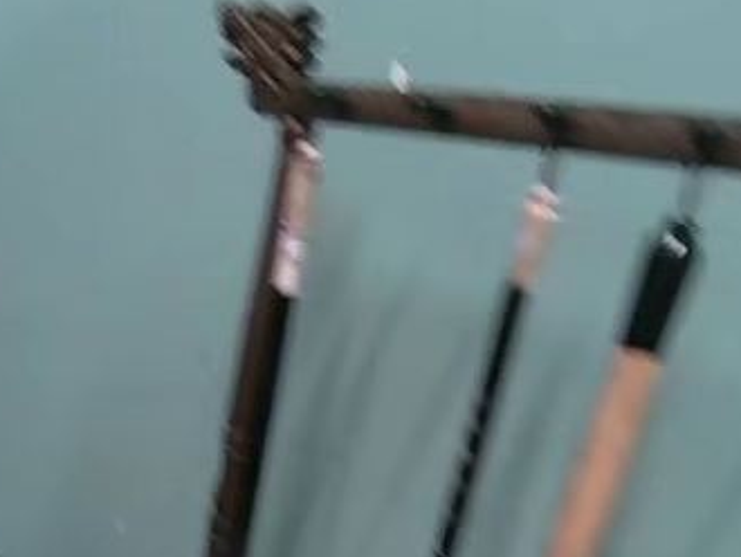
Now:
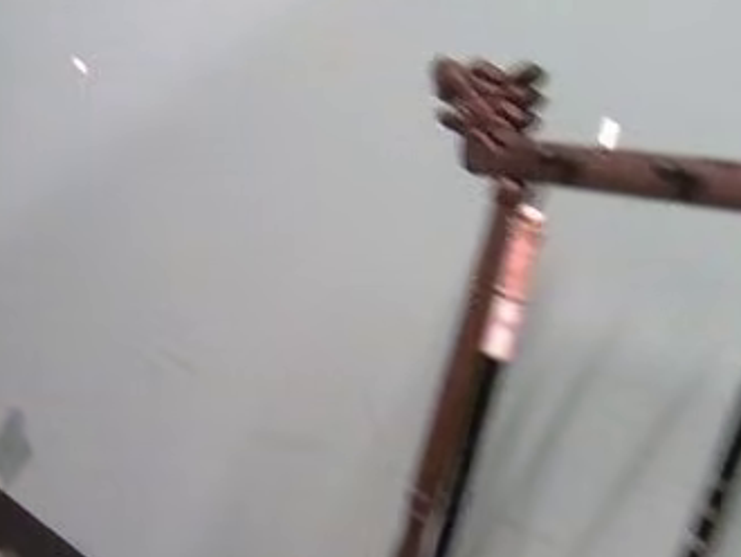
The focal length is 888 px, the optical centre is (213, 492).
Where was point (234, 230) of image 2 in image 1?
[60, 184]
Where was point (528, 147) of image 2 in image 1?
[304, 86]
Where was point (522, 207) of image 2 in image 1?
[299, 145]
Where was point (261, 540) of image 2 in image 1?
[108, 494]
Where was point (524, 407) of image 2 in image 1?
[339, 346]
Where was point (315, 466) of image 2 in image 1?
[153, 417]
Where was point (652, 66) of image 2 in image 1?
[433, 11]
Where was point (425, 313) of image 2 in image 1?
[245, 259]
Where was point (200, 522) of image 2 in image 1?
[49, 481]
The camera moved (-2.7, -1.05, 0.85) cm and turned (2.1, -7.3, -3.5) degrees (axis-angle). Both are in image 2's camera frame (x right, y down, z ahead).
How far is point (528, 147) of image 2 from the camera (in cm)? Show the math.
In image 1: (304, 86)
Lens distortion: small
With the camera's turn undone = (304, 86) rotated by (-2.1, 7.3, 3.5) degrees = (442, 126)
Disparity in x = 442 − 528 = -86 px
Pixels from centre = 442 − 213 = 229 px
Depth = (focal length × move right − pixels from centre × move ahead) / disparity = (888 × (-2.7) − 229 × 0.85) / (-86) = (-2397.6 − 194.65) / (-86) = -2592.25 / (-86) = 30.1 cm
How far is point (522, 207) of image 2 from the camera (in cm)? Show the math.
In image 1: (299, 145)
Lens distortion: small
With the camera's turn undone = (299, 145) rotated by (-2.1, 7.3, 3.5) degrees = (434, 184)
Disparity in x = 434 − 522 = -88 px
Pixels from centre = 434 − 213 = 221 px
Depth = (focal length × move right − pixels from centre × move ahead) / disparity = (888 × (-2.7) − 221 × 0.85) / (-88) = (-2397.6 − 187.85) / (-88) = -2585.45 / (-88) = 29.4 cm
